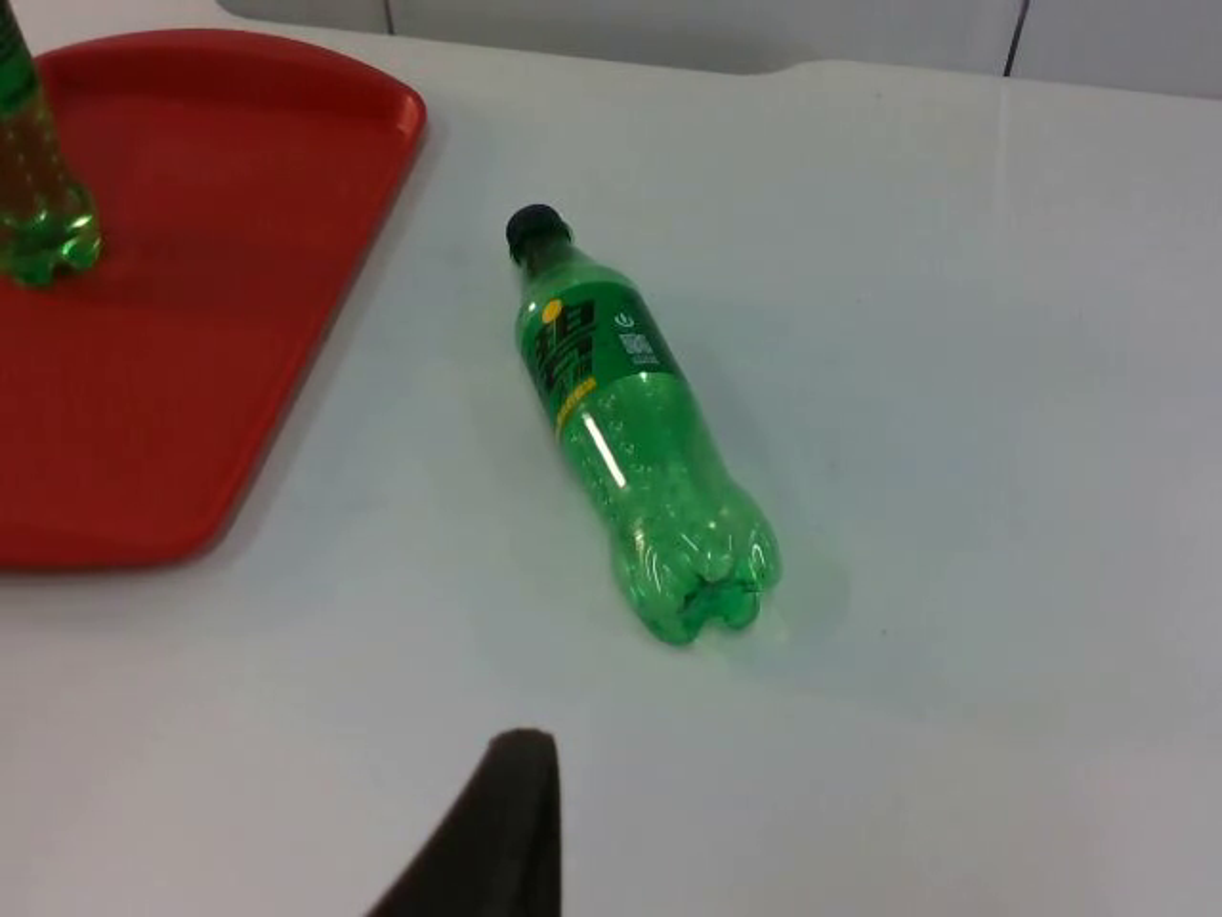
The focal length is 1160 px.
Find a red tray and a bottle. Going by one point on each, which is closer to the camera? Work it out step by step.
Red tray: at (243, 157), depth ≈ 66.5 cm
Bottle: at (694, 543), depth ≈ 43.8 cm
Compare the depths: 43.8 < 66.5
Answer: bottle
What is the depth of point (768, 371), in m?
0.554
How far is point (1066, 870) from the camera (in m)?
0.397
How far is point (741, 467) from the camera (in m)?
0.515
